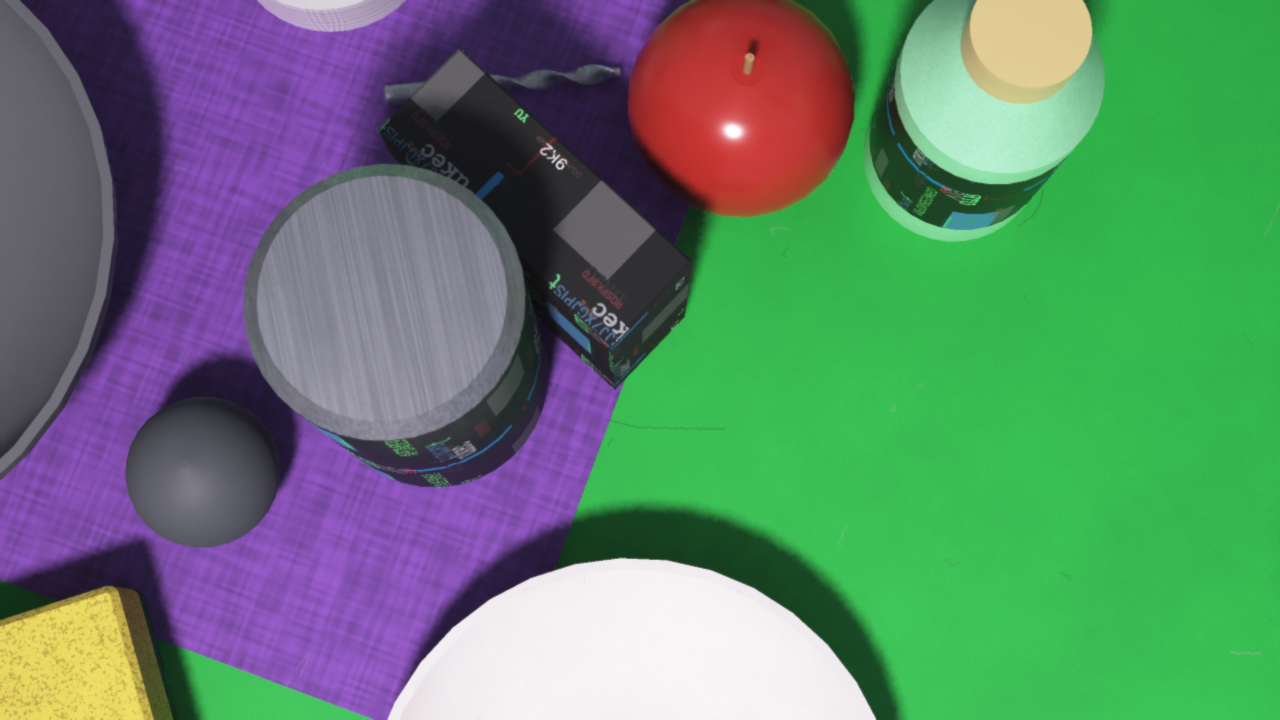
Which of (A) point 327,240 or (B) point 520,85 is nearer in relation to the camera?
(A) point 327,240

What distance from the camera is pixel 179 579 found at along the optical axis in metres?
0.53

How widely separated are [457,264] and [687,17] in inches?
4.91

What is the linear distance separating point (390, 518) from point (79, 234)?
0.12 m

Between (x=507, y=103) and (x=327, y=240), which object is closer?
(x=327, y=240)

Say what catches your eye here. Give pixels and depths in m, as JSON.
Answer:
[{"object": "box", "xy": [549, 217], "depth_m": 0.464}, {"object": "bottle", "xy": [981, 112], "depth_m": 0.456}]

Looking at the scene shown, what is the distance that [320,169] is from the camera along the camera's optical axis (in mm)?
546

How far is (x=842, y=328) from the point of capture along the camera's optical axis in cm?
54.0

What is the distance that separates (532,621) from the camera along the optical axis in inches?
19.85

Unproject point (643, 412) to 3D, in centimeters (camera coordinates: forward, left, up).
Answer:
(53.6, -0.1, -1.6)

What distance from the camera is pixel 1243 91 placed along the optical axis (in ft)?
1.81

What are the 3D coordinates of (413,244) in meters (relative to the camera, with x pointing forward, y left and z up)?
(0.417, 0.053, 0.027)

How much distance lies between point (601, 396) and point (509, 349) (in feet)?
0.40

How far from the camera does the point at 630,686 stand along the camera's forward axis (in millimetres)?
516

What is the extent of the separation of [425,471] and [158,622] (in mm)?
104

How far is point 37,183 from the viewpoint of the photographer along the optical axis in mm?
533

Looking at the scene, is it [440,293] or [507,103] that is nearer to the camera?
[440,293]

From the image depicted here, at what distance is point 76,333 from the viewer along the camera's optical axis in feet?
1.68
